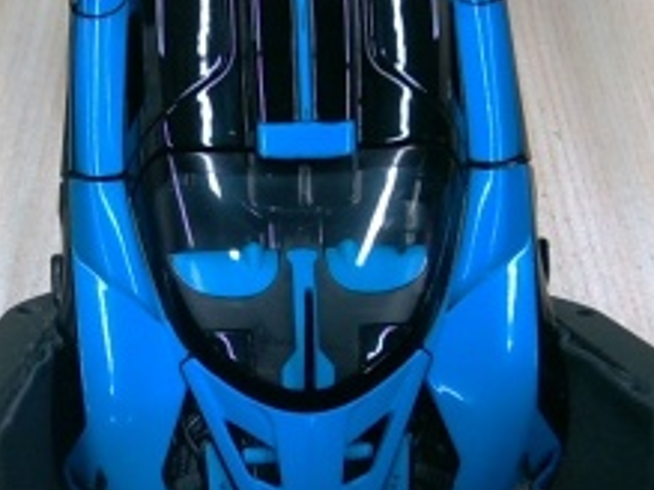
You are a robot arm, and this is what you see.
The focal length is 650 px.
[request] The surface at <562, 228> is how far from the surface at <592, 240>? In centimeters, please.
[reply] 0.6 cm
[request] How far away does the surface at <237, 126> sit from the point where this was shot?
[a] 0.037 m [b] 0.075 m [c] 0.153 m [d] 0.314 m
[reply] [b]
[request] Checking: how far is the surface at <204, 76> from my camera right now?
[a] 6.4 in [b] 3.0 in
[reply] [b]
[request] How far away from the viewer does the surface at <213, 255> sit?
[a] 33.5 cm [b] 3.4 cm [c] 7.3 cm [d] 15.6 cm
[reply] [c]
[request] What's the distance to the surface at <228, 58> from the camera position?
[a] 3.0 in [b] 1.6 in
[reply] [a]
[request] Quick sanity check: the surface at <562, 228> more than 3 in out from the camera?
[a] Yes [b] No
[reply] [a]
